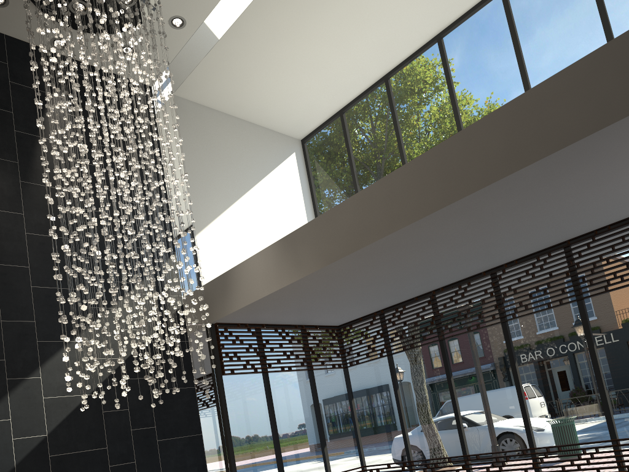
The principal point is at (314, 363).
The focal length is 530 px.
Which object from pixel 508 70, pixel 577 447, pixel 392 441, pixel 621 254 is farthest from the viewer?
pixel 392 441

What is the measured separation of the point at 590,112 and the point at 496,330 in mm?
3219

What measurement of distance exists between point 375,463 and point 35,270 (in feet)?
16.4

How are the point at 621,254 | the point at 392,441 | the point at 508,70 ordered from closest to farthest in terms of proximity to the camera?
the point at 621,254
the point at 508,70
the point at 392,441

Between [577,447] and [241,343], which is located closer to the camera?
[577,447]

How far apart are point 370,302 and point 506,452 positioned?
2.48 meters

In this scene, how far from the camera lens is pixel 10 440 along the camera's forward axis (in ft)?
15.8

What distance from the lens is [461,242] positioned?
16.7ft

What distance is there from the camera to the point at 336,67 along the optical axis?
7.02 m

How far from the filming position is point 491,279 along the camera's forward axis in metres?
6.31

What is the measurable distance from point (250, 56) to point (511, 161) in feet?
14.0

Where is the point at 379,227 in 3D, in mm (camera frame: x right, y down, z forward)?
(567, -1175, 4591)

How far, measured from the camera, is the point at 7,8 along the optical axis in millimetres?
5299

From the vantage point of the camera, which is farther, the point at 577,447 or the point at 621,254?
the point at 577,447

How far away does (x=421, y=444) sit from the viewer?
23.4 feet

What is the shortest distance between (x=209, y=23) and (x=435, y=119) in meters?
2.94

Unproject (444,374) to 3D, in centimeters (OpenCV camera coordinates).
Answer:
(168, 15, 684)

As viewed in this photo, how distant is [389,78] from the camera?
24.0 ft

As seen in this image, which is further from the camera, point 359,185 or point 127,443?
point 359,185

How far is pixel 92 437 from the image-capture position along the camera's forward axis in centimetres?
531

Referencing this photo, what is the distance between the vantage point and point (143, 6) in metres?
5.00

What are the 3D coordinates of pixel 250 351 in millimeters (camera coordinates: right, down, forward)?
(-821, -147, 6777)

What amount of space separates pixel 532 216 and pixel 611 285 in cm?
137
